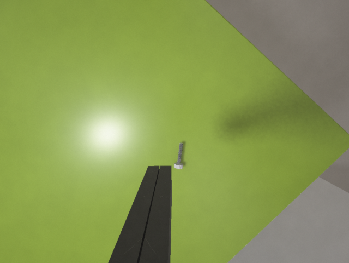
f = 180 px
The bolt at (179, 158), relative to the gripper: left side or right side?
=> Right
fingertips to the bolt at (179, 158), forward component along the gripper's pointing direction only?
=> 111 millimetres
